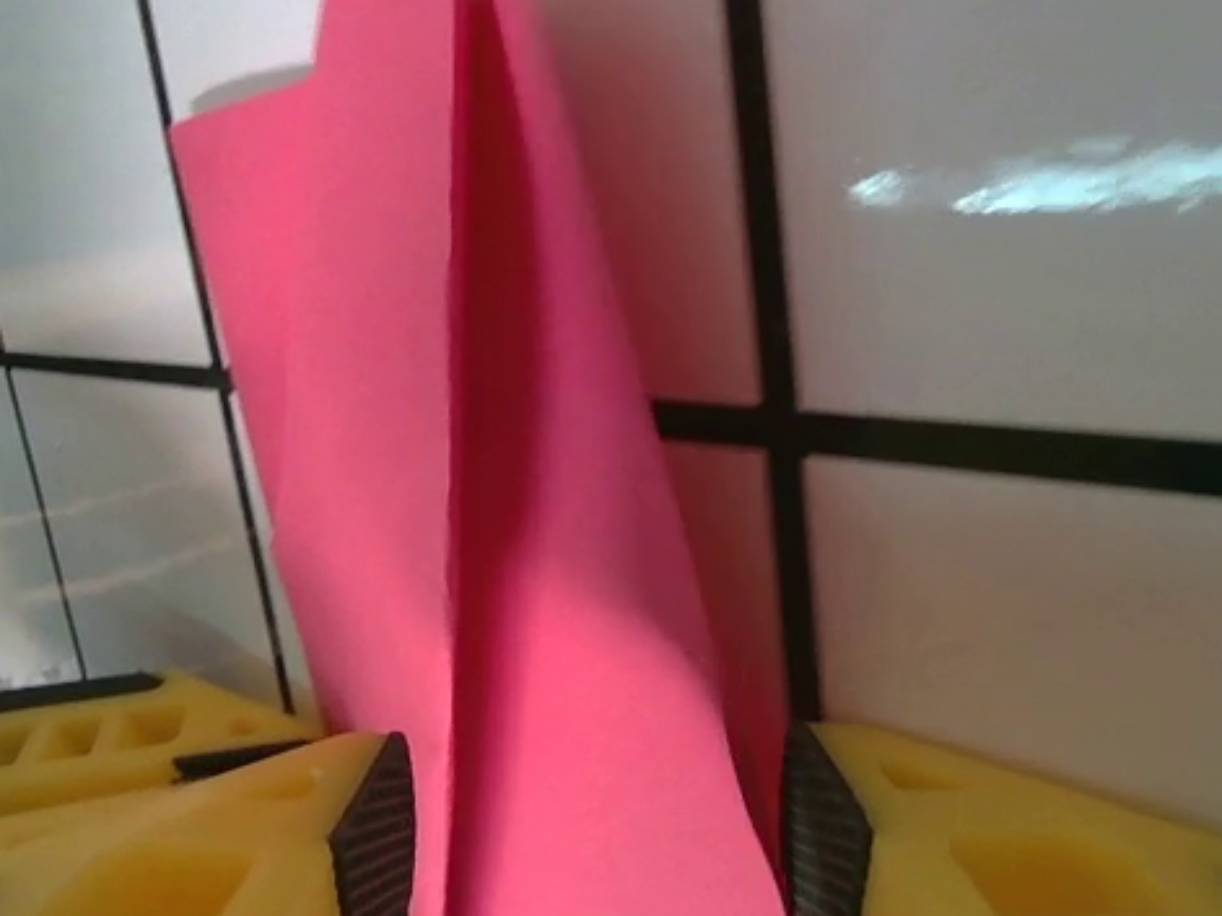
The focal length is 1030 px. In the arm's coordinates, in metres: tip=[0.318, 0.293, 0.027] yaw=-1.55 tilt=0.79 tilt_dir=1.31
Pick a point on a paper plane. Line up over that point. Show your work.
Paper plane: at (525, 551)
Where the gripper would land: (673, 731)
Error right in the image: about -0.019 m
Error up in the image: about 0.014 m
Image right, in the arm's axes = (cos(yaw), sin(yaw)) = (cos(-1.55), sin(-1.55)) = (0.021, -1.000)
Image up, in the arm's axes = (-sin(yaw), cos(yaw)) = (1.000, 0.021)
Move = error right * image right + error up * image up = -0.019 * (0.021, -1.000) + 0.014 * (1.000, 0.021) = (0.014, 0.019) m
Goal = tip + move = (0.318, 0.293) + (0.014, 0.019) = (0.332, 0.312) m
Distance to move = sqrt(0.014^2 + 0.019^2) = 0.024 m
Already lined up (within 0.02 m)? 0.024 >= 0.02, so no
